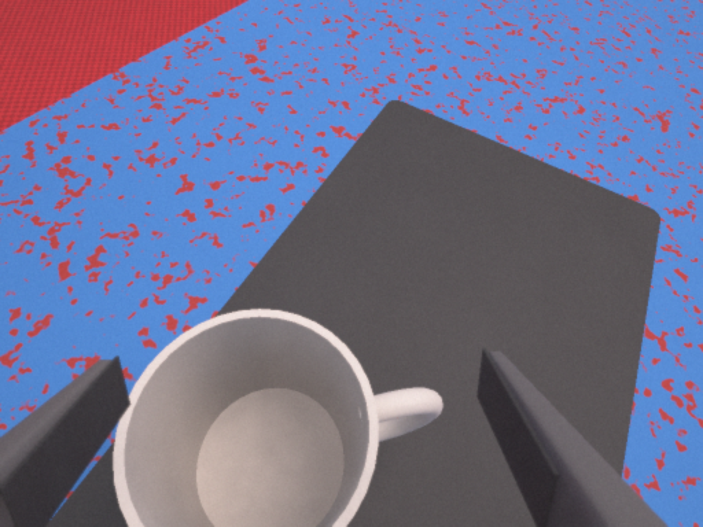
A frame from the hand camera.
(1) From the camera, how far is the mug located at (256,427) in mm? Answer in JSON.
Solution: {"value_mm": 223}
(2) is the spot at (626,341) behind the spot at (573,80) depth-wise
Answer in JSON.
Solution: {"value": false}
(3) what depth is the spot at (424,144) at
Use mm. Answer in JSON.
Solution: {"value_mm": 357}
(4) Which of the spot at (44,66) and the spot at (412,463) is the camera farther from? Answer in JSON.
Solution: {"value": "spot at (44,66)"}
(5) Is the spot at (688,512) nearer the camera than the spot at (6,154) is? Answer in JSON.
Solution: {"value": true}
(6) Next, the distance between the mug located at (256,427) and the spot at (688,512). Use mm. Answer in JSON.
Solution: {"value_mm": 240}
(7) Distance from the spot at (412,463) to the spot at (424,144) in mm? Answer in JSON.
Solution: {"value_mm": 250}
